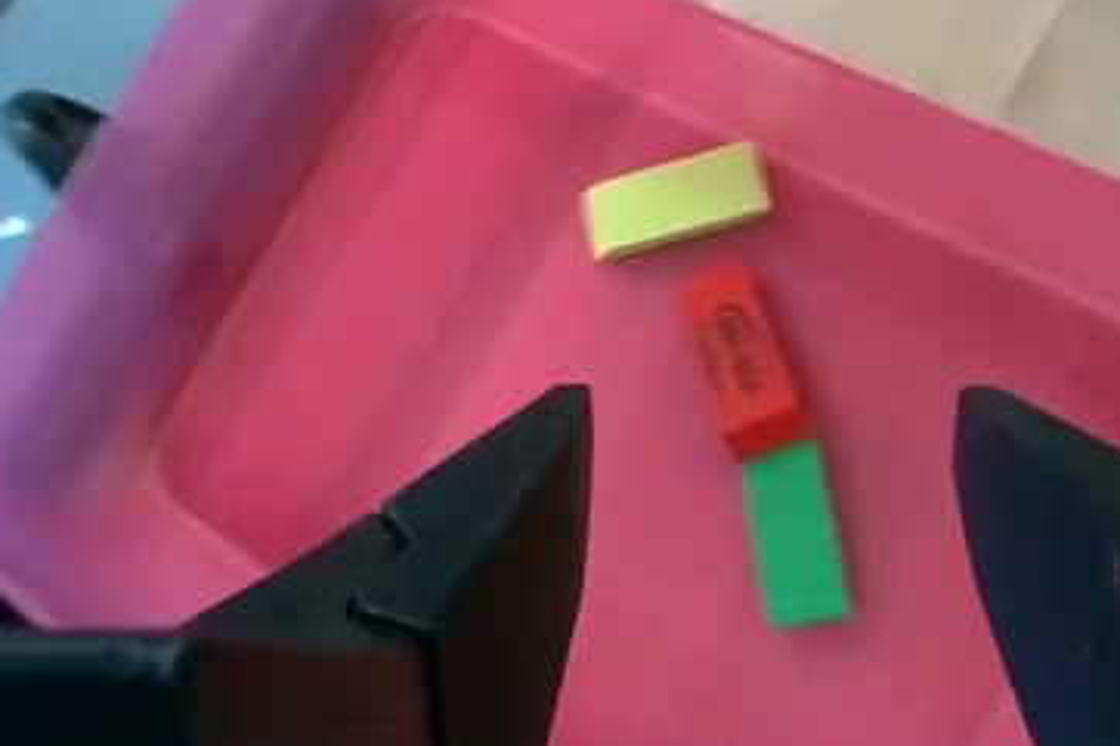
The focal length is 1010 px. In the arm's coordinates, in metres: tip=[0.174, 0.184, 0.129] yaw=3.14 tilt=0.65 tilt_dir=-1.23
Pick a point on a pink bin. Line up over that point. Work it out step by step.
Pink bin: at (261, 317)
Spot straight below the gripper: (891, 488)
Offset right in the image ≈ -0.182 m
Offset up in the image ≈ 0.052 m
Image right, in the arm's axes = (cos(yaw), sin(yaw)) = (cos(3.14), sin(3.14)) = (-1.000, 0.002)
Image up, in the arm's axes = (-sin(yaw), cos(yaw)) = (-0.002, -1.000)
Move = offset right × image right + offset up × image up = -0.182 × (-1.000, 0.002) + 0.052 × (-0.002, -1.000) = (0.182, -0.052) m
Target = tip + move = (0.174, 0.184) + (0.182, -0.052) = (0.356, 0.132) m
Distance to move = √(0.182² + (-0.052)²) = 0.189 m
Already lined up (within 0.02 m)? 0.189 ≥ 0.02, so no
